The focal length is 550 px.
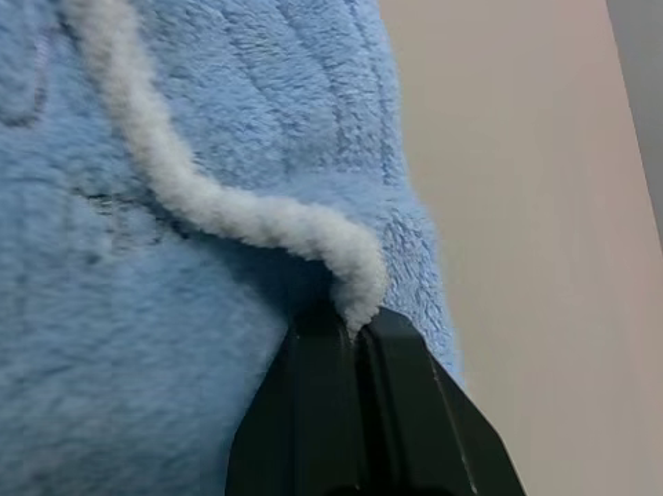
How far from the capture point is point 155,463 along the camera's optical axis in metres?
0.07

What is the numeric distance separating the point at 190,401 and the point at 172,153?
0.04 meters

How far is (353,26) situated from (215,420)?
0.262 ft

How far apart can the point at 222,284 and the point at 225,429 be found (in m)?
0.02

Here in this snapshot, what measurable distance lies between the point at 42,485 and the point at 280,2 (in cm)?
8.7

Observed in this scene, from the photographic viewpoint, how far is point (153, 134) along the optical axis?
0.251ft

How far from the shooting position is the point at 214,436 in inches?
2.90

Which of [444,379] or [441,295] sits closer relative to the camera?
[444,379]

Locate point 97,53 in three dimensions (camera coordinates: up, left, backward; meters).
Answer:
(0.027, 0.033, -0.073)

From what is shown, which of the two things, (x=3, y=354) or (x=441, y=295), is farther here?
(x=441, y=295)

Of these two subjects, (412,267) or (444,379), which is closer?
(444,379)

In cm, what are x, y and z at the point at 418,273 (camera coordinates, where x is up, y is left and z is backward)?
(-0.5, -1.8, -11.7)

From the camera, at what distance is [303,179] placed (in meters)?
0.10

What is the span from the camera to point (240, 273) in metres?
0.08

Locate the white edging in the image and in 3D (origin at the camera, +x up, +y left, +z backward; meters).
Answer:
(262,221), at (0.004, 0.010, -0.079)

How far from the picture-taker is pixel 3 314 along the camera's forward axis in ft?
0.20

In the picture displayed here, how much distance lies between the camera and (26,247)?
6.4cm

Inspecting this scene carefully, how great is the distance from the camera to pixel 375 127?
0.11 m
